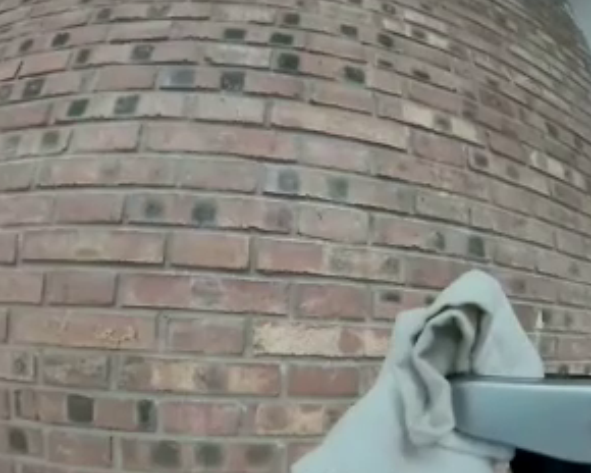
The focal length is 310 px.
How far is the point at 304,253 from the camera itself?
0.453 metres

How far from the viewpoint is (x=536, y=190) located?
22.51 inches

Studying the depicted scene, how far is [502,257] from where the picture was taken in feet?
1.667

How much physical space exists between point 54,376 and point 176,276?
0.236 m

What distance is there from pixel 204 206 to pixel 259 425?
1.061 ft

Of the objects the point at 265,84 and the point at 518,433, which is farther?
the point at 265,84

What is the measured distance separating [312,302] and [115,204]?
325 millimetres

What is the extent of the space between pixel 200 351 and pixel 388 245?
0.324 m

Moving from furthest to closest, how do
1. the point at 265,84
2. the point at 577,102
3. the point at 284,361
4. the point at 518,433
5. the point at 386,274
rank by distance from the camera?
1. the point at 577,102
2. the point at 265,84
3. the point at 386,274
4. the point at 284,361
5. the point at 518,433

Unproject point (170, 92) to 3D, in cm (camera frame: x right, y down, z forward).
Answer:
(-20.4, -24.3, 50.3)

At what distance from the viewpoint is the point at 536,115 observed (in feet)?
2.102

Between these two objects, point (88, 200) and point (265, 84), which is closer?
point (88, 200)

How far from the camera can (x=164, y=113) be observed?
0.490m

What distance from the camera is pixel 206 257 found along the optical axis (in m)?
0.432

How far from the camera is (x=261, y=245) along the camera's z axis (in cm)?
44.8

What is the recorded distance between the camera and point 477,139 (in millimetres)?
574

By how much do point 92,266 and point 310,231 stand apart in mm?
320

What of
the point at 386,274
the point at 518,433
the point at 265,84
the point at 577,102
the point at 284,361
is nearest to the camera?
the point at 518,433

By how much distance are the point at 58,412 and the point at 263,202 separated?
43.3 cm

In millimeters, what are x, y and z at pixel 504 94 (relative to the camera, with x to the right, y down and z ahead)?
(466, -358, 633)

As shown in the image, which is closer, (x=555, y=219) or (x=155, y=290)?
(x=155, y=290)

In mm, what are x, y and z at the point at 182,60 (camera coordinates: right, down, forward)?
(-195, -313, 525)

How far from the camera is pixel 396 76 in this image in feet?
1.905
